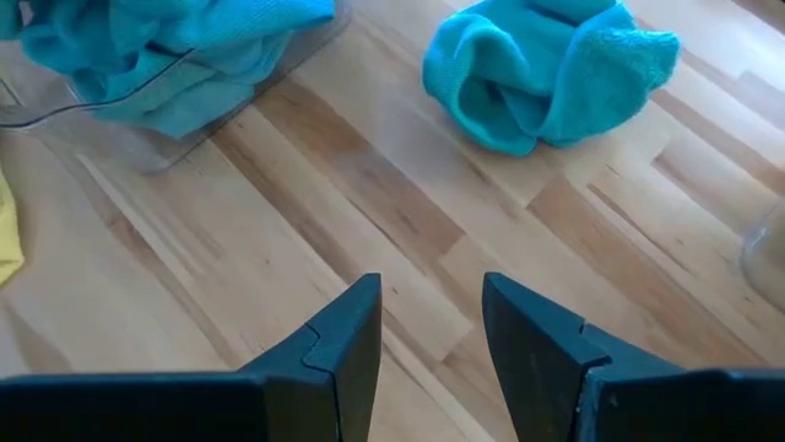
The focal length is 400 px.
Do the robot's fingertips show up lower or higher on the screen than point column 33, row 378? Higher.
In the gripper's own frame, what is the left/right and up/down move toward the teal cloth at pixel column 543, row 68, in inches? Right by 3.3 inches; up by 2.3 inches.
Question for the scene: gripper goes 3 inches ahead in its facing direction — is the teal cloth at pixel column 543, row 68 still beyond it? Yes.
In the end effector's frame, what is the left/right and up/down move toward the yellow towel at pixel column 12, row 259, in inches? Left by 11.9 inches; down by 3.0 inches.
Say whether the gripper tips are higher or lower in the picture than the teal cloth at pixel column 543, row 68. Lower.
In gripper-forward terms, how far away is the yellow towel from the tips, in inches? 6.8 inches.
